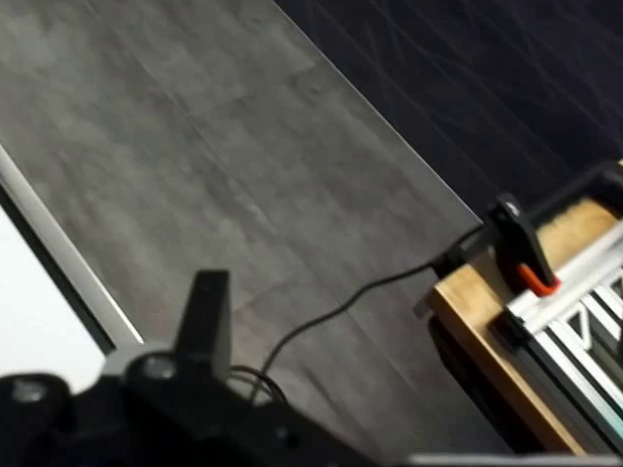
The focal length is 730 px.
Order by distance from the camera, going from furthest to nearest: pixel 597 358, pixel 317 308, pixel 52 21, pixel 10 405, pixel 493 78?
1. pixel 493 78
2. pixel 52 21
3. pixel 317 308
4. pixel 597 358
5. pixel 10 405

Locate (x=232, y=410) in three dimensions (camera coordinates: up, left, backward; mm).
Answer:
(-24, 11, -98)

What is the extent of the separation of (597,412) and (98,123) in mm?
1284

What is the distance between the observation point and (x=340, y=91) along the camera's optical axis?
190.5cm

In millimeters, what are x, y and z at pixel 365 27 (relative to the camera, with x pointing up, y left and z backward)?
(589, -152, -2077)

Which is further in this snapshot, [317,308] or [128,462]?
[317,308]

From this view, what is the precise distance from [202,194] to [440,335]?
94.5 cm

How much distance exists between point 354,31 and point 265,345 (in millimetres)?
1015

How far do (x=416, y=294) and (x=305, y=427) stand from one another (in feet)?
5.121

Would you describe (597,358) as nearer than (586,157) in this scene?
Yes

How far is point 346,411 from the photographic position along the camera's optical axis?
4.738ft

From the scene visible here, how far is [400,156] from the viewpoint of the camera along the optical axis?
184.7 cm

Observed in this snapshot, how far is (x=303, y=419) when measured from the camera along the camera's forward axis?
9.5 cm

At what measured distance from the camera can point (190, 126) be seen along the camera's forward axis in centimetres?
170.4

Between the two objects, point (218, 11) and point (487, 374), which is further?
point (218, 11)

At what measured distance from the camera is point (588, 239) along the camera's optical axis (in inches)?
31.71

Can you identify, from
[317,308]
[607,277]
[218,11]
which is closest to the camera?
[607,277]

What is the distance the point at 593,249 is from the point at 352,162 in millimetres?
1055

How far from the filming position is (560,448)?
68.9 cm

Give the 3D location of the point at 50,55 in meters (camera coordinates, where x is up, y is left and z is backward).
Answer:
(0.423, 0.619, -1.699)

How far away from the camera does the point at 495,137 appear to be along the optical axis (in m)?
1.984

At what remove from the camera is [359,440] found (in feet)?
4.656

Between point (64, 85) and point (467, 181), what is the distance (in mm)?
1014
